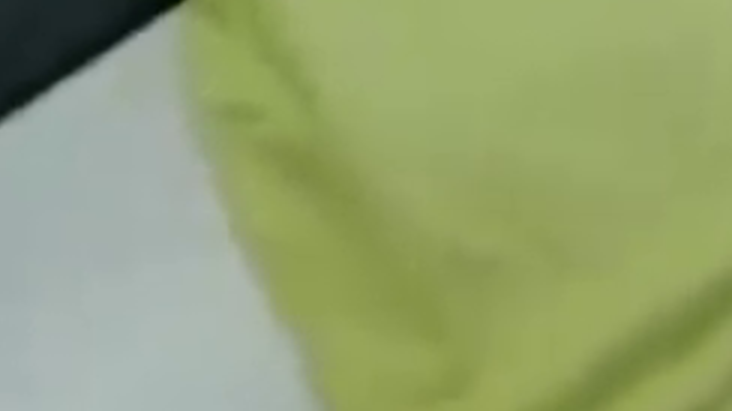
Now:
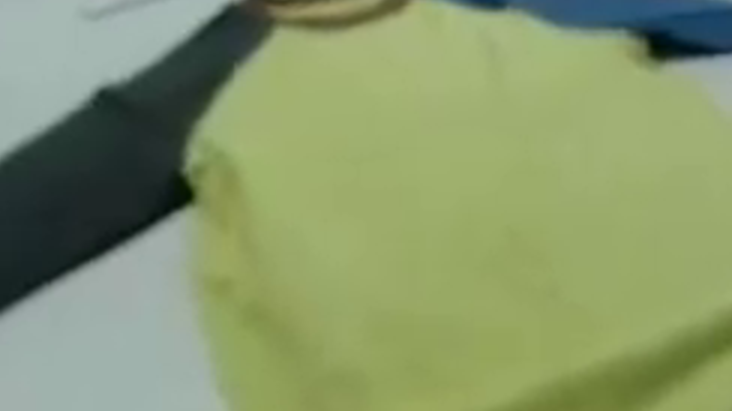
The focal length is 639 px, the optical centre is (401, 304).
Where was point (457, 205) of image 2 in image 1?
[556, 12]
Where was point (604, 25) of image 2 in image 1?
out of view
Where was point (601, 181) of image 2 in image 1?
[715, 2]
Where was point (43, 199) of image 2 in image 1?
out of view
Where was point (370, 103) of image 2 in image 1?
out of view
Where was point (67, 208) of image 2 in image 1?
out of view
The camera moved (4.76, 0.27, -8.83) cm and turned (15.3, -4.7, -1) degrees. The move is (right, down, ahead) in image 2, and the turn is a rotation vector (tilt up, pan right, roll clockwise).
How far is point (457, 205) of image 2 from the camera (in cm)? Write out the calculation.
In image 1: (556, 12)
Lens distortion: too large to triangulate
Depth ≈ 31.2 cm
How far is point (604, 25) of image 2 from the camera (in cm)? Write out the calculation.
In image 1: out of view, so can't triangulate
Depth ≈ 45.5 cm
